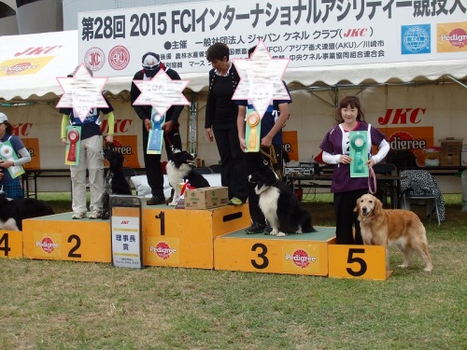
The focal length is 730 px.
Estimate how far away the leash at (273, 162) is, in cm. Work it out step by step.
Endpoints: (279, 144), (280, 178)
Actual size ≈ 32.5 cm
Size in the image = √((280 - 279)² + (178 - 144)²) = 34 px
Distance = focal length × actual size / size in the image = 730 × 32.5 / 34 = 697.8 cm
